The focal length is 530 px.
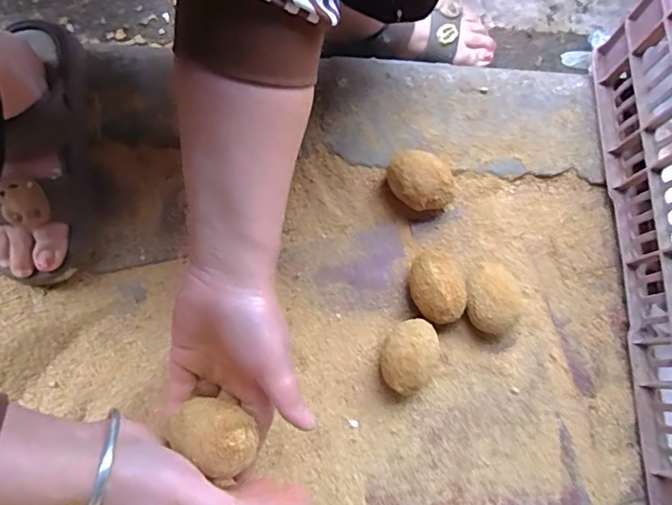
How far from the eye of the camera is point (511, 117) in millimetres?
536

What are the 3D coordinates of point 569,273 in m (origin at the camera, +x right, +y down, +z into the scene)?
(0.223, 0.020, 0.505)

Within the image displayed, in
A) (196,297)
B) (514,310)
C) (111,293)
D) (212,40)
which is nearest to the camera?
(212,40)

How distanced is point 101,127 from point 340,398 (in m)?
0.357

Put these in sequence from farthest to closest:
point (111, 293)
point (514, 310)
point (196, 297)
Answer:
point (111, 293)
point (514, 310)
point (196, 297)

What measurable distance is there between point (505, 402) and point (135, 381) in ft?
1.092

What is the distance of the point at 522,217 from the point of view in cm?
51.8

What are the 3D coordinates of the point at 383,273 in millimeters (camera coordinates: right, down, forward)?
(46, 20, 506)

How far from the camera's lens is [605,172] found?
0.516 metres

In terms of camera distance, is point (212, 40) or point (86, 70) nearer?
point (212, 40)

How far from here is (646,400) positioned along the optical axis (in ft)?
1.544

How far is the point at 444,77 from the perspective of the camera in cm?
54.7

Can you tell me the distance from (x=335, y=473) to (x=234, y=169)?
294 millimetres

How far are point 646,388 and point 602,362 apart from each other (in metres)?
0.040

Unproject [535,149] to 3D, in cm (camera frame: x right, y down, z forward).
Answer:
(19.8, -10.2, 52.5)

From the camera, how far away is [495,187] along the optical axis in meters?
0.526

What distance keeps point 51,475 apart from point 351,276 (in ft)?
0.962

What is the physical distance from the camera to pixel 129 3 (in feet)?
2.219

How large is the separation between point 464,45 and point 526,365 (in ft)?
1.230

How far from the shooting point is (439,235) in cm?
51.4

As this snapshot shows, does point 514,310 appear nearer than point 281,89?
No

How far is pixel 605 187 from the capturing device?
516 millimetres

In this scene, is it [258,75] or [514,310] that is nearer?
[258,75]
